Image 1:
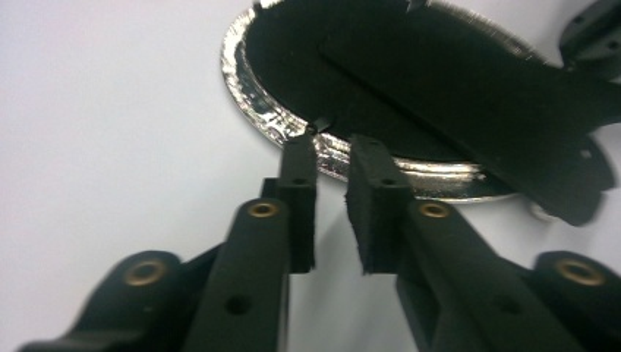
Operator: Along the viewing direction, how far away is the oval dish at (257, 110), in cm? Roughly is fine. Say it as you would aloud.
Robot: fifteen centimetres
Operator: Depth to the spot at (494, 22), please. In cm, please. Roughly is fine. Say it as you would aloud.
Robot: eighteen centimetres
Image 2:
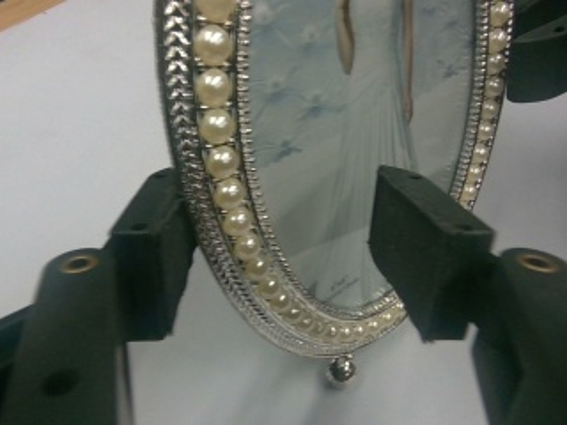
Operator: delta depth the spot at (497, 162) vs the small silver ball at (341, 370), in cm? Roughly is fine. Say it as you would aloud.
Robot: ten centimetres
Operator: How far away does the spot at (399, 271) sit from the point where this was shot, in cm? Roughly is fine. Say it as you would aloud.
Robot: nine centimetres
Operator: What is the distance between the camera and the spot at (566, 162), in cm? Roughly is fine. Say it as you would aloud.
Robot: twenty-five centimetres
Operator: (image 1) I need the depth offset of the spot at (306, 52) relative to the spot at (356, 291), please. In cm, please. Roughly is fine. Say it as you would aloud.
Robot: five centimetres
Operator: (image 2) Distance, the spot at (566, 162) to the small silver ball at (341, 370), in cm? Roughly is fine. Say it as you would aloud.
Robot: twenty-one centimetres
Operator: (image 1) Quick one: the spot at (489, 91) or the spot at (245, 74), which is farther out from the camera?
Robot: the spot at (245, 74)
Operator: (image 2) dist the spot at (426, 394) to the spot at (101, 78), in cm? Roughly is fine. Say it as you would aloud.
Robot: twenty-nine centimetres
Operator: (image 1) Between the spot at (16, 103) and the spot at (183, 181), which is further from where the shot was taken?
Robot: the spot at (16, 103)
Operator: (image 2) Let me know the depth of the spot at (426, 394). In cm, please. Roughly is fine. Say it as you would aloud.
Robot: fifteen centimetres
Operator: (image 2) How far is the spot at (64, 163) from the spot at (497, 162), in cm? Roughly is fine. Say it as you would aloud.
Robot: twenty-six centimetres
